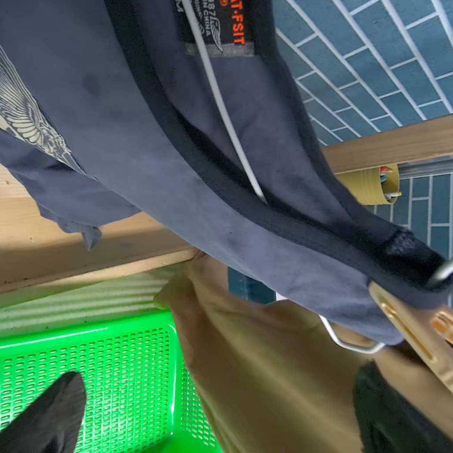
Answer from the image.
Suppose a fan blew on the clothespin at pixel <442, 345> from the side that faces the centre of the picture. Which way would it get pushed, left or right?

Right.

Which side edge of the image, left or right, would the clothespin at pixel <442, 345> reach first if pushed sideways along the shortest route out?

Right.

